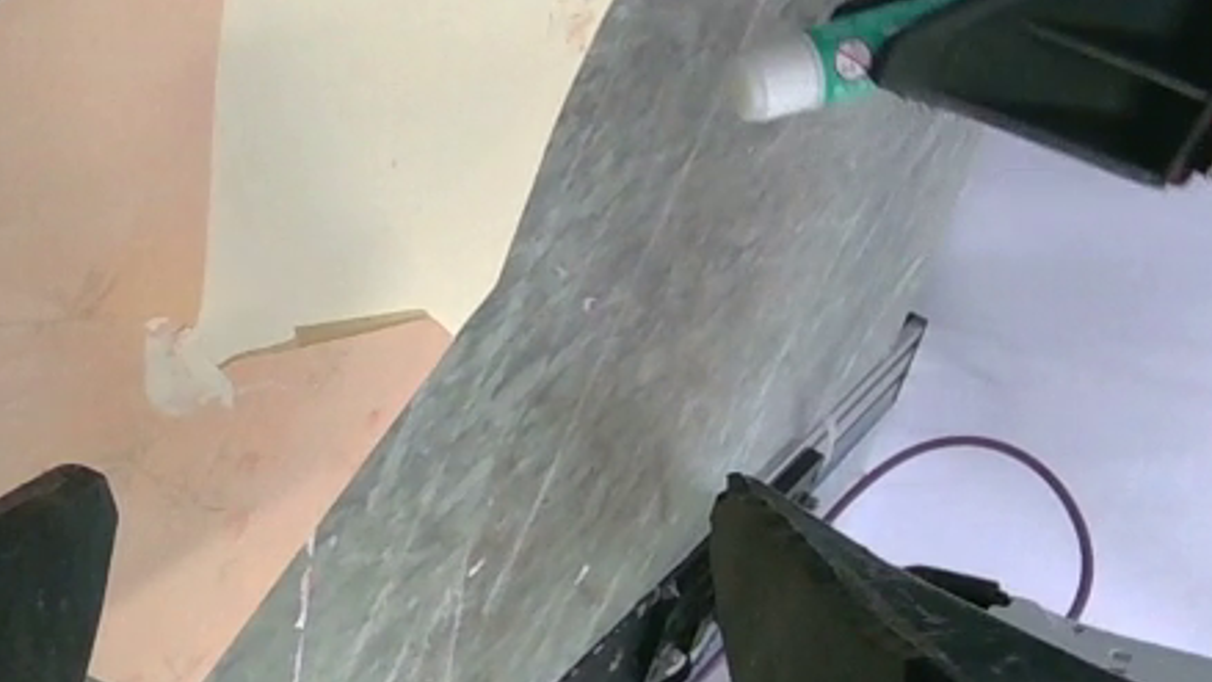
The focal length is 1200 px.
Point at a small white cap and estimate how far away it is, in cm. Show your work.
Position in the image: (779, 70)
Edge pixels: (730, 89), (822, 66)
Span in pixels = sqrt((822 - 730)^2 + (89 - 66)^2) = 95 px
Real span ≈ 2.2 cm
Distance = focal length * real span / span in pixels = 1200 * 2.2 / 95 = 27.8 cm
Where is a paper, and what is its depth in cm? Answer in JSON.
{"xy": [136, 260], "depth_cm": 20.1}
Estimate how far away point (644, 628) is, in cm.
61.0
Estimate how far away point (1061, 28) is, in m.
0.279
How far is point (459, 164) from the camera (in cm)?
26.8
